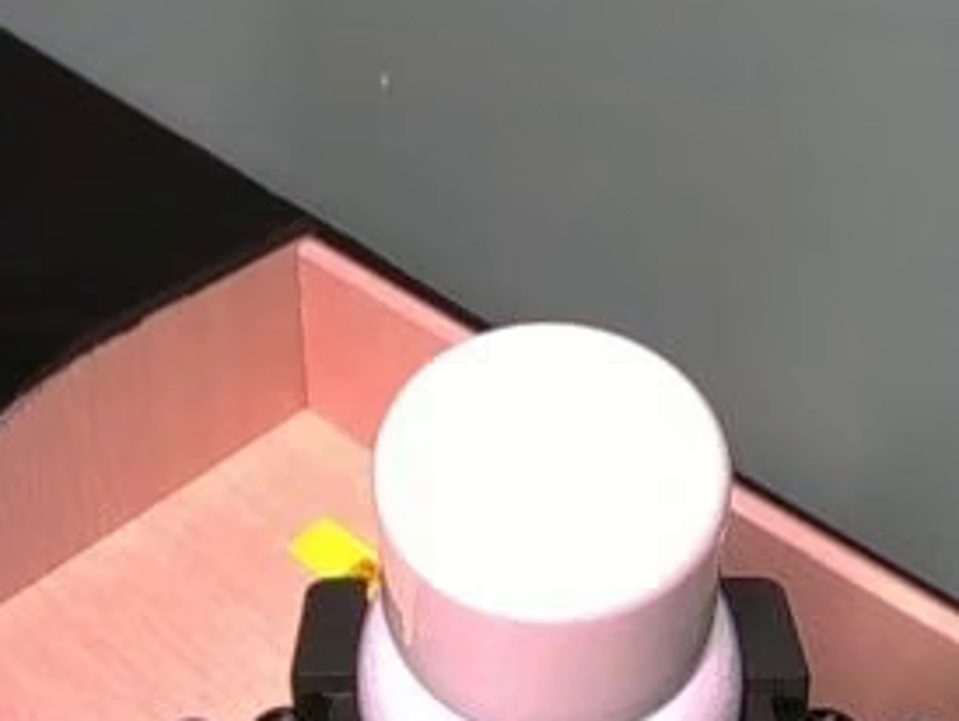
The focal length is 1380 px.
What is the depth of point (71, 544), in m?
0.322
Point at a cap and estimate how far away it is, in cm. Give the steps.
Position in the image: (547, 484)
Opposite edges: (379, 533), (722, 533)
Span in the image = 722 - 379 = 343 px
Actual span ≈ 3.1 cm
Distance = focal length × actual span / span in the image = 1380 × 3.1 / 343 = 12.5 cm
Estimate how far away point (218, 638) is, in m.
0.307
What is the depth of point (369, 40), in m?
0.537
